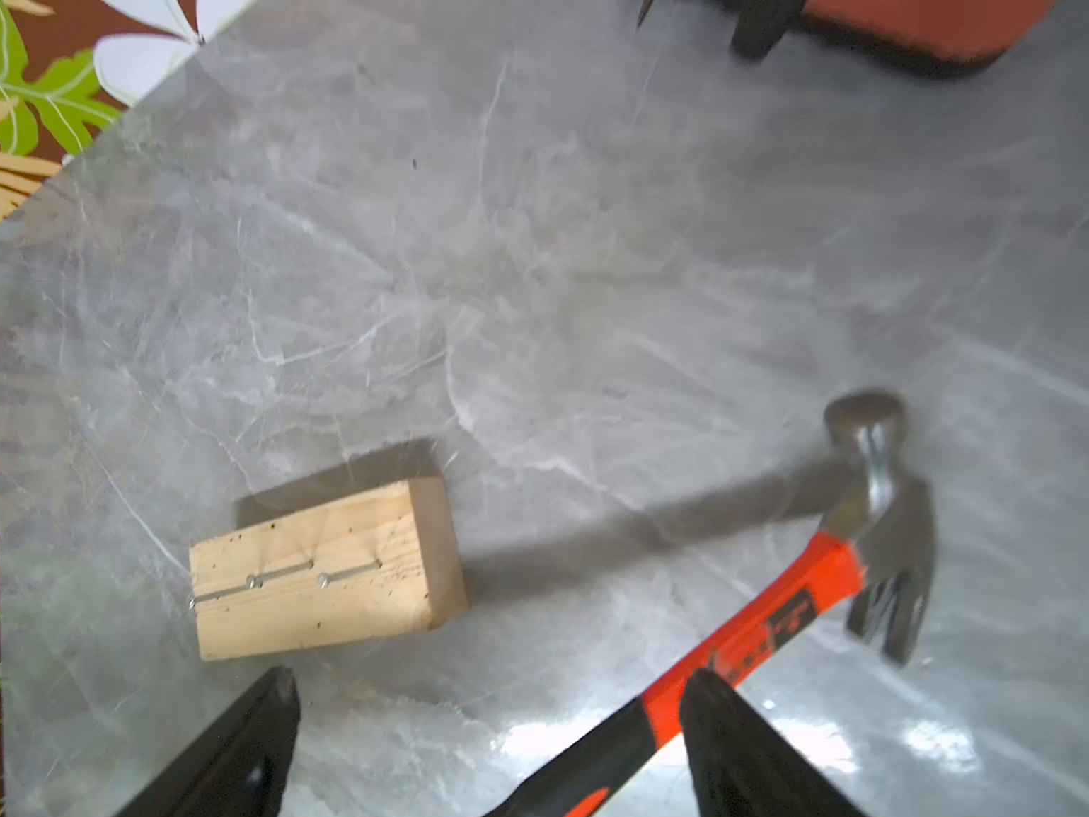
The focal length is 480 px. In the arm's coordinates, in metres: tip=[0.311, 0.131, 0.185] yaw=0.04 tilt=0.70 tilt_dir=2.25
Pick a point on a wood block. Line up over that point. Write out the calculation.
Wood block: pixel (324, 582)
Going straight down, the gripper lands at: (638, 553)
Error right in the picture ≈ -0.180 m
Error up in the picture ≈ -0.025 m
Picture right, in the arm's axes = (cos(yaw), sin(yaw)) = (cos(0.04), sin(0.04)) = (0.999, 0.040)
Picture up, in the arm's axes = (-sin(yaw), cos(yaw)) = (-0.040, 0.999)
Move = error right × picture right + error up × picture up = -0.180 × (0.999, 0.040) + (-0.025) × (-0.040, 0.999) = (-0.179, -0.032) m
Target = tip + move = (0.311, 0.131) + (-0.179, -0.032) = (0.132, 0.099) m
Distance to move = √((-0.179)² + (-0.032)²) = 0.182 m
Already lined up (within 0.02 m)? 0.182 ≥ 0.02, so no
